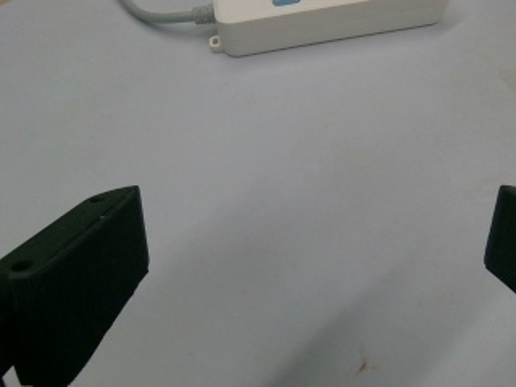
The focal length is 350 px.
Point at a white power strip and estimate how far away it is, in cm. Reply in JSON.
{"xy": [263, 26], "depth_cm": 23.8}
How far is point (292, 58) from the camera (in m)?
0.252
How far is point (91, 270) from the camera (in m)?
0.070
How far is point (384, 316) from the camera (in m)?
0.163
